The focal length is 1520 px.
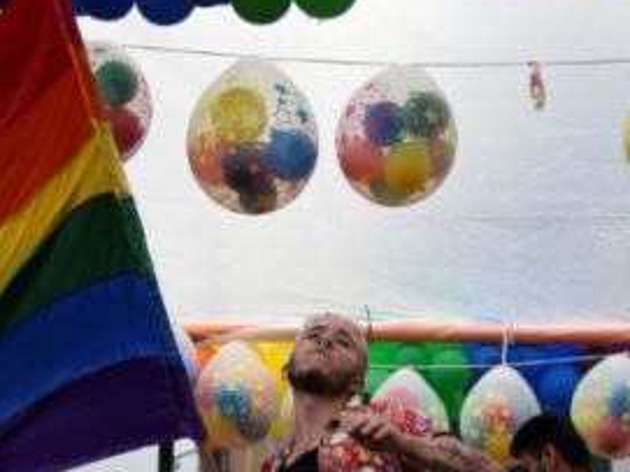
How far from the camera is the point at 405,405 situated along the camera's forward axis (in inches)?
142

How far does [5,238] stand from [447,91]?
4.23 metres

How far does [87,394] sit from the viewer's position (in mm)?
3970

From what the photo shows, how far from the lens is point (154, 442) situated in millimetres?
3898

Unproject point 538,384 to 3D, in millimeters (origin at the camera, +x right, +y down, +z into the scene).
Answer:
(1311, 874, 8887)

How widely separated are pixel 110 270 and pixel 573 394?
16.7ft

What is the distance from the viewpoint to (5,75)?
14.2ft

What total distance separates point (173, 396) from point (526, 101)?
14.8 feet

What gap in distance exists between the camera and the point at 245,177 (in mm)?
6331

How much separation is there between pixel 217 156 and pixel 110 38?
6.82 ft

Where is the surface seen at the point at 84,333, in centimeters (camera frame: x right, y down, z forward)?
(-61, 26, 401)

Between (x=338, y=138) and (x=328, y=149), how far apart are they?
5.79 feet

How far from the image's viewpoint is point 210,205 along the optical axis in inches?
341

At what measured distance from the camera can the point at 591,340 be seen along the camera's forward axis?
883 centimetres

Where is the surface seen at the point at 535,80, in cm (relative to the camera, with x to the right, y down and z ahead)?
(113, -80, 784)

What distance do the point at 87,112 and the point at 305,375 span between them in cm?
100

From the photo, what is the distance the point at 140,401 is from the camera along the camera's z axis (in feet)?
13.0

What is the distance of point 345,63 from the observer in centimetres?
814
